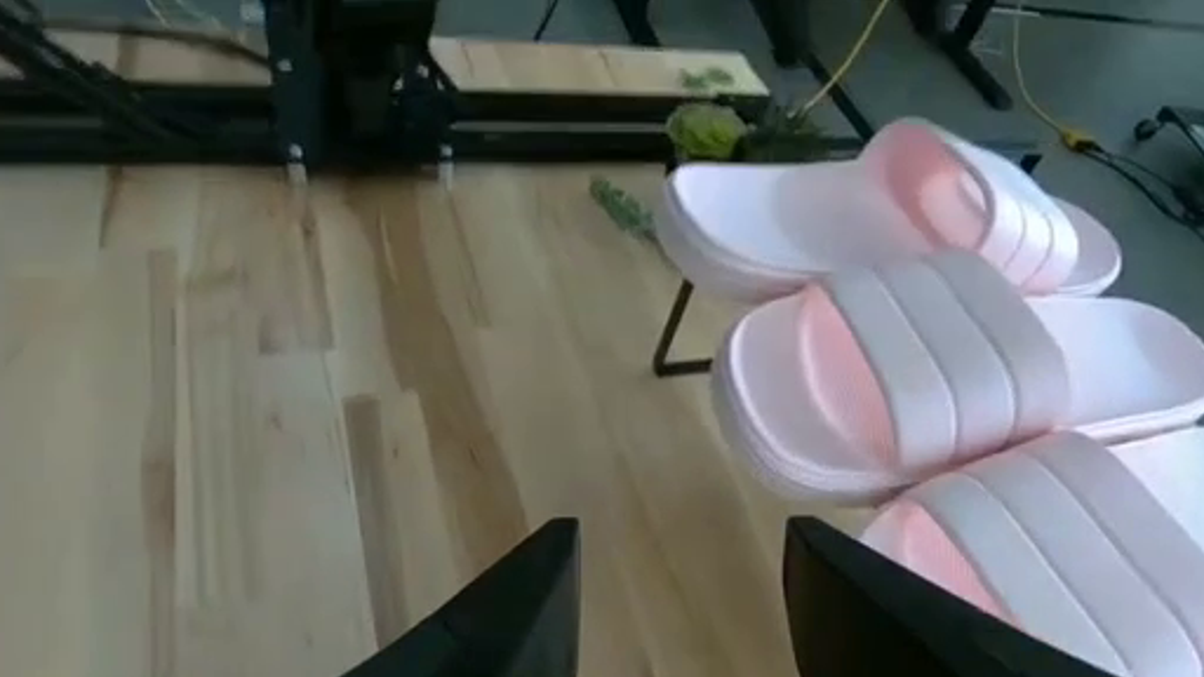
- Can I get the width of the strap at (x=932, y=360)? (Unit: mm)
- About 91 millimeters
- Estimate how far from the lens the strap at (x=932, y=360) is. (Unit: mm)
- About 281 millimeters
